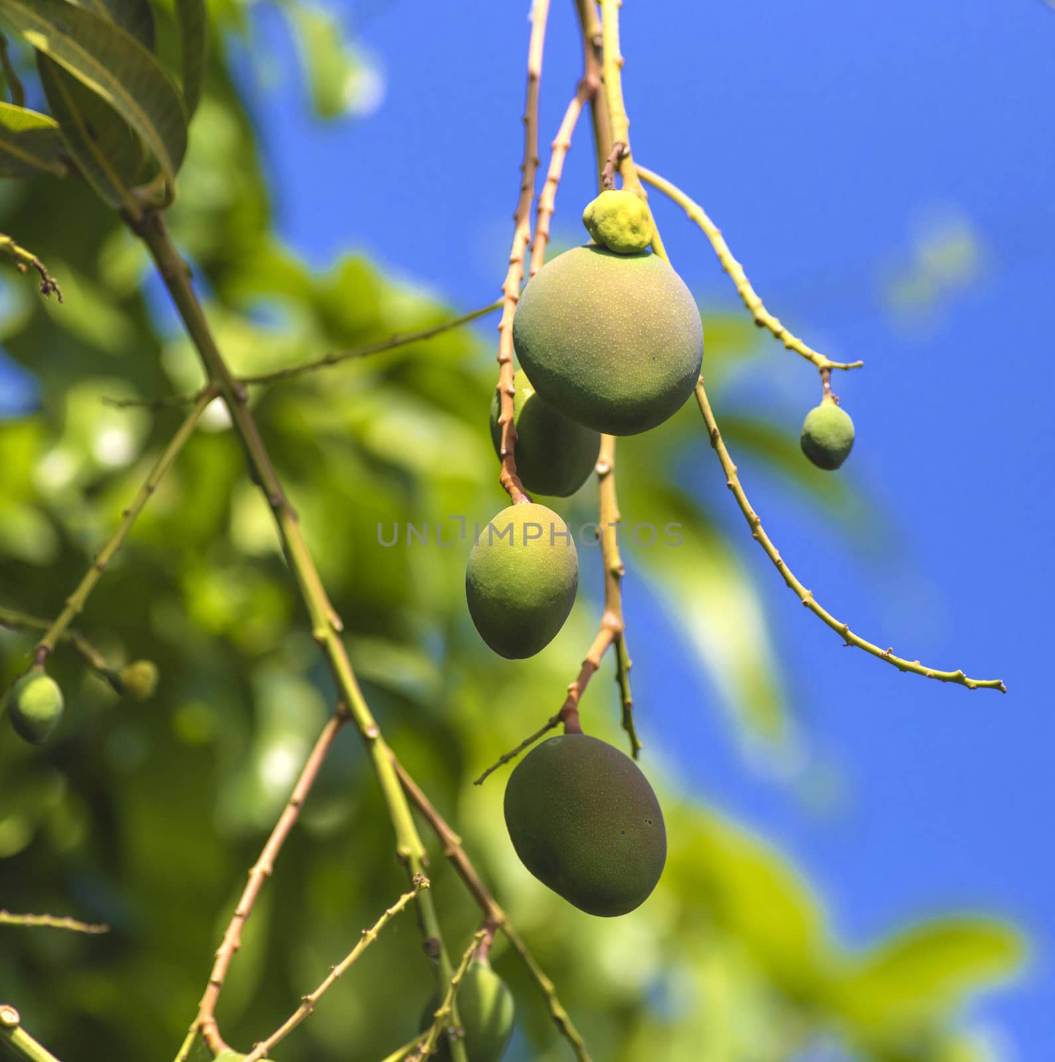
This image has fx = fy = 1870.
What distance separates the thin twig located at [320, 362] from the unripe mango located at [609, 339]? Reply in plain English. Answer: Roughly 9.5 inches.
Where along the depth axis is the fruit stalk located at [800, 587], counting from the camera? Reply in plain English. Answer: It's 23.3 inches away.
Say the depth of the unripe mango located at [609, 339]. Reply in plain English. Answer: Maybe 21.9 inches.
